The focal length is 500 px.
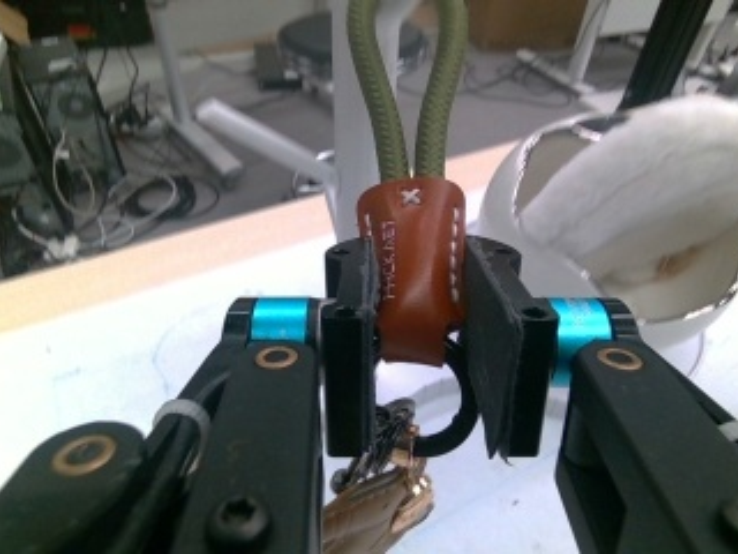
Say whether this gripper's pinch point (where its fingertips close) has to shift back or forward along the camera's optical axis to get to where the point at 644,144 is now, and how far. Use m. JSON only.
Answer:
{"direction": "forward", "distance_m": 0.075}

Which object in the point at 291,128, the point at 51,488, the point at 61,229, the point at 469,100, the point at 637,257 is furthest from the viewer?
the point at 469,100

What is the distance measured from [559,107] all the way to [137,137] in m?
1.681

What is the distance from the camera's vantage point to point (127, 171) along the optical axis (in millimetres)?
1508

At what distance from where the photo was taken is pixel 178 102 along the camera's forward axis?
1.633m

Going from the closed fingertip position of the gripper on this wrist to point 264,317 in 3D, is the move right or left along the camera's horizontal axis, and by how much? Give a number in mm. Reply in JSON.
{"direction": "left", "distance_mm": 30}

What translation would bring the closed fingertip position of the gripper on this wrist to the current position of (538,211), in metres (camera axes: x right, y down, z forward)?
(0.065, -0.036, 0.111)

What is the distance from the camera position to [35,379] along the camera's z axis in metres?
0.267

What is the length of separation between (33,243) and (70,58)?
0.519 m

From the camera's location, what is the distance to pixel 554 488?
0.769 ft

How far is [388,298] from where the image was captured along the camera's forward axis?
0.332 feet

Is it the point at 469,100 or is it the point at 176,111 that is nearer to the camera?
the point at 176,111

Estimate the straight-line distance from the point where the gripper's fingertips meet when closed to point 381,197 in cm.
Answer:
2.6

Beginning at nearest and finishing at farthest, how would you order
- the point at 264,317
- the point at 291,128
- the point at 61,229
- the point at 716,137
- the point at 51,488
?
the point at 51,488, the point at 264,317, the point at 716,137, the point at 61,229, the point at 291,128

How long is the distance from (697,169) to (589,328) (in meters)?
0.149

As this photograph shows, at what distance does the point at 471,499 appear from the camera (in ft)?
0.752

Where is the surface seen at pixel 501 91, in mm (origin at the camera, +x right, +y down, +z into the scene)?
(594, -831, 2222)

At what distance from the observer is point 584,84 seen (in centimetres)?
234.5

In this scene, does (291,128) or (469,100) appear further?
(469,100)

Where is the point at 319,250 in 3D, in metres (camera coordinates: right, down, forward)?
(-0.035, -0.019, 0.357)

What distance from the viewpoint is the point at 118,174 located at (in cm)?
145.3

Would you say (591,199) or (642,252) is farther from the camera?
(642,252)

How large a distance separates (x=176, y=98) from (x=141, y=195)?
1.322 ft

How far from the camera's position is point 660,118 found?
0.186m

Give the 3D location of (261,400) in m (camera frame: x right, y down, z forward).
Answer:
(-0.014, 0.016, 0.065)

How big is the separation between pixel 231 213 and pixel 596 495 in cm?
141.2

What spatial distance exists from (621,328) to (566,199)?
13.9 cm
